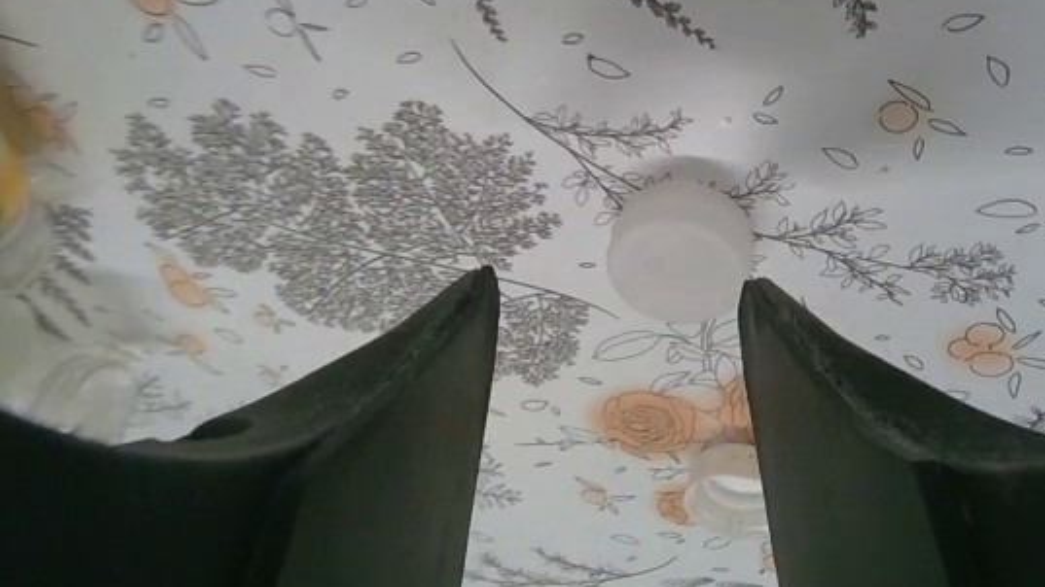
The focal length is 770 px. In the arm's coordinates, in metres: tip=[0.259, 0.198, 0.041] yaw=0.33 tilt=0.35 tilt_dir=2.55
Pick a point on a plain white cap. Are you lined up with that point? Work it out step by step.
Plain white cap: pixel (678, 247)
Spot straight below the gripper: (638, 231)
Error right in the picture: about 0.009 m
Error up in the picture: about -0.003 m
Picture right, in the arm's axes = (cos(yaw), sin(yaw)) = (cos(0.33), sin(0.33)) = (0.946, 0.324)
Picture up, in the arm's axes = (-sin(yaw), cos(yaw)) = (-0.324, 0.946)
Move = error right * picture right + error up * picture up = 0.009 * (0.946, 0.324) + (-0.003) * (-0.324, 0.946) = (0.009, 0.000) m
Target = tip + move = (0.259, 0.198) + (0.009, 0.000) = (0.268, 0.198) m
Length of the move = sqrt(0.009^2 + 0.000^2) = 0.009 m
Lined up (within 0.02 m)? 0.009 < 0.02, so yes
